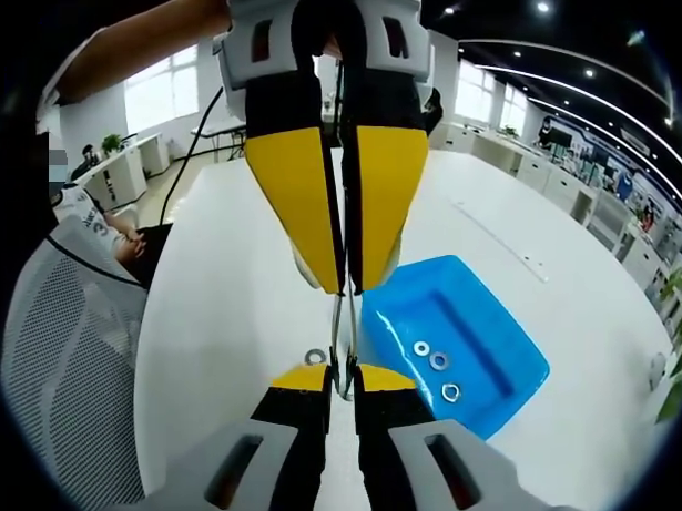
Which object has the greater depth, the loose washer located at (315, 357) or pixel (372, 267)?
loose washer located at (315, 357)
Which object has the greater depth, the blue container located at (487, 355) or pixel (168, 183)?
pixel (168, 183)
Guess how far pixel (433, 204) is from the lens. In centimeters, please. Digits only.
45.3
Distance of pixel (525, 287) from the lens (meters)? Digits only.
0.272
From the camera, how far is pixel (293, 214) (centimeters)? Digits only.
6.2
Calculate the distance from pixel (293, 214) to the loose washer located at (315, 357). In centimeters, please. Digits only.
17.1
